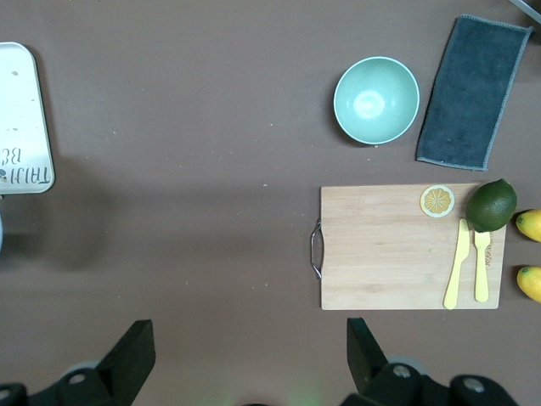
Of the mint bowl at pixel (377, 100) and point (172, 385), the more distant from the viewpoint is point (172, 385).
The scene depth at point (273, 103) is 57 cm.
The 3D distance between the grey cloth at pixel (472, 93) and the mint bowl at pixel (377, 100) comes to 16 cm.
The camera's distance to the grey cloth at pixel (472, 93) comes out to 55 cm.
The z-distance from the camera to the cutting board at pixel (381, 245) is 60 cm.
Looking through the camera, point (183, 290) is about 64 cm away.
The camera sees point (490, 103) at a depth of 55 cm.
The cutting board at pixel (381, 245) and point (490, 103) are 30 cm apart.
